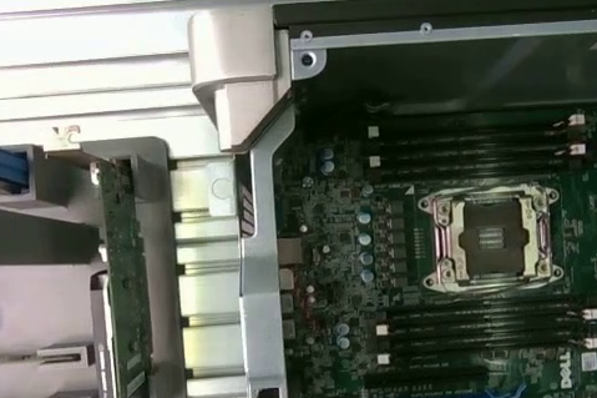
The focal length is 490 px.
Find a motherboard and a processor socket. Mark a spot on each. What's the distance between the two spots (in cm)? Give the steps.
Motherboard: at (482, 267), depth ≈ 35.2 cm
Processor socket: at (490, 230), depth ≈ 35.2 cm
Offset in the image plane ≈ 2.7 cm
Depth offset = 35.2 - 35.2 = 0.0 cm
Total distance = √(offset in the image plane² + depth offset²) = √(2.7² + 0.0²) = 2.7 cm
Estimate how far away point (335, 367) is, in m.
0.356
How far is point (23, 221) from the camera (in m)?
0.267
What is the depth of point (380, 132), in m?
0.347
